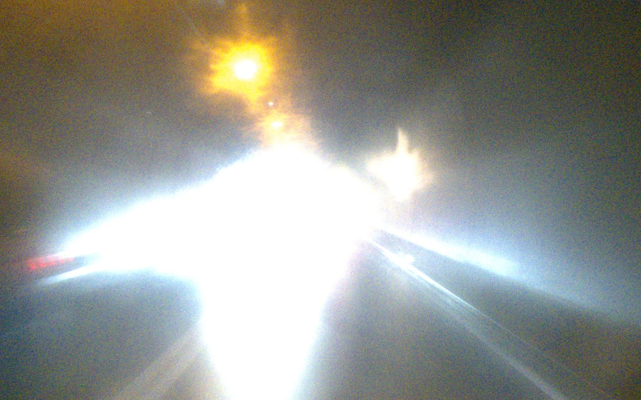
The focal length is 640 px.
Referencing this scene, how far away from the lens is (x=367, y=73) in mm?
17535

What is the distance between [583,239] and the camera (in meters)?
8.97

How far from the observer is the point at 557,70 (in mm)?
9555

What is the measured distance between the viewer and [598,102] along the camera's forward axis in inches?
334

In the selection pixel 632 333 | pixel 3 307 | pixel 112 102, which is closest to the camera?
pixel 3 307

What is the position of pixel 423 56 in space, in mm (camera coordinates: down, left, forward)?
(-3348, -2525, 15517)

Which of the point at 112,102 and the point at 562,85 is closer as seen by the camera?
the point at 562,85

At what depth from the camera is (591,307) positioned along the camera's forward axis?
8.11m

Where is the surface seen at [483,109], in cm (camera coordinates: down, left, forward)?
(-191, -358, 1390)

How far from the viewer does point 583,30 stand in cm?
852

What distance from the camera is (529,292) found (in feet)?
33.6

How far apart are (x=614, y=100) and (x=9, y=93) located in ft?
37.9

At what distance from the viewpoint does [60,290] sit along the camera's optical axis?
5.09 m

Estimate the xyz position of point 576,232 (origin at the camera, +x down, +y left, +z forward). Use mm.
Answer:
(452, -3718, 9111)

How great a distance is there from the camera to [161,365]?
20.1ft

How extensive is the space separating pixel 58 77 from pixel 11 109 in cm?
182

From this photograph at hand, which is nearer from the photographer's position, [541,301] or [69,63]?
[541,301]

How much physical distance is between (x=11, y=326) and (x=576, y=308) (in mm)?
6961

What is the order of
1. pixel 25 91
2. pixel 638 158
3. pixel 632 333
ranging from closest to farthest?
pixel 632 333 → pixel 638 158 → pixel 25 91

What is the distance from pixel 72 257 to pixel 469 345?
4.34 meters

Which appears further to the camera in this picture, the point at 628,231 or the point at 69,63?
the point at 69,63

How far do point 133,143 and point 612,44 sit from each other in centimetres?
1755

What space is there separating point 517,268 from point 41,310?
353 inches
